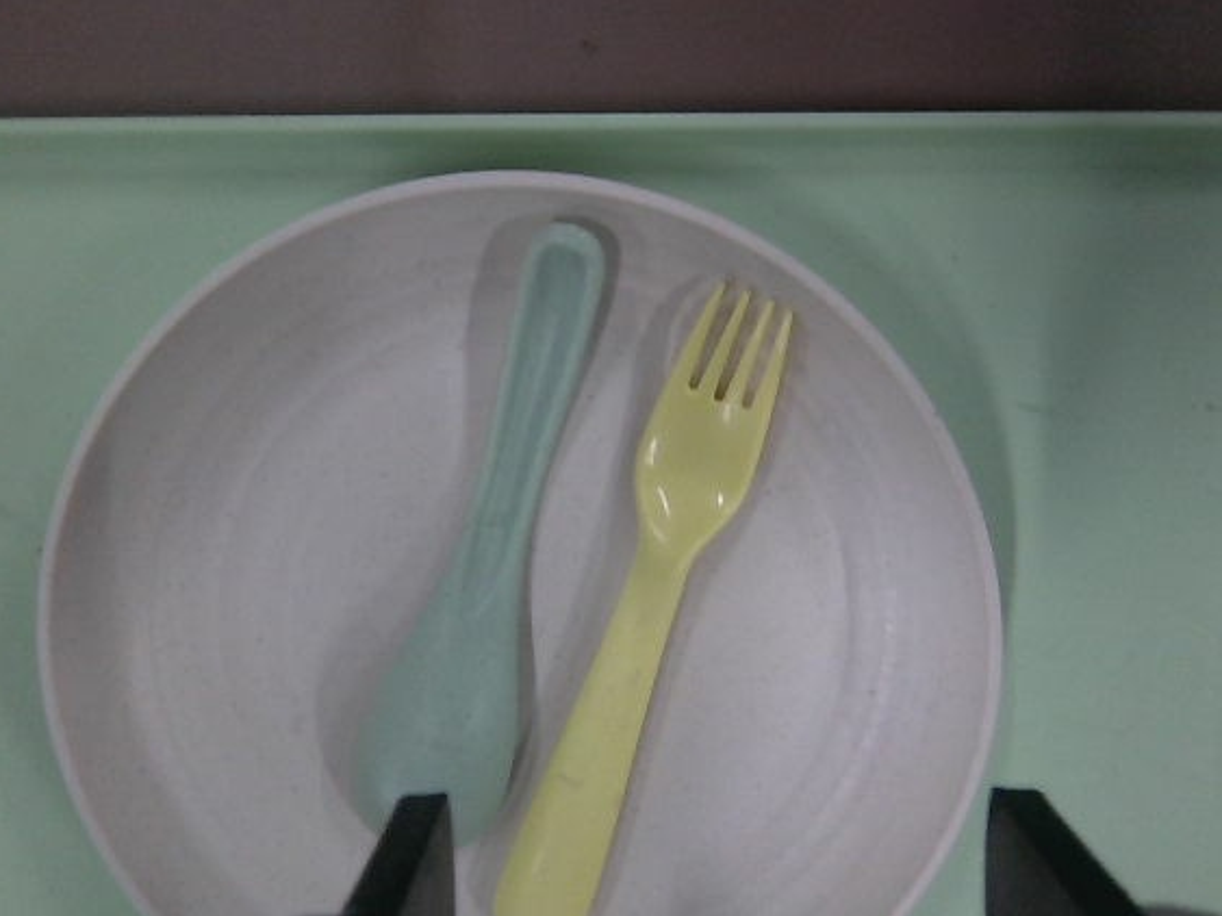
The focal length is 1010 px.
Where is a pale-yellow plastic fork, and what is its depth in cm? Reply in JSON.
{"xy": [710, 420], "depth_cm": 21.9}
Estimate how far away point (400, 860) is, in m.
0.128
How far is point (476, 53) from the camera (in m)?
0.214
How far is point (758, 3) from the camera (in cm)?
21.4
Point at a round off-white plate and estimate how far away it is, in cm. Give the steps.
Location: (261, 506)
Edges: (44, 578), (995, 578)
Span in the image = 995 - 44 = 951 px
Physical span: about 19.5 cm
Distance from the camera = focal length * physical span / span in the image = 1010 * 19.5 / 951 = 20.7 cm
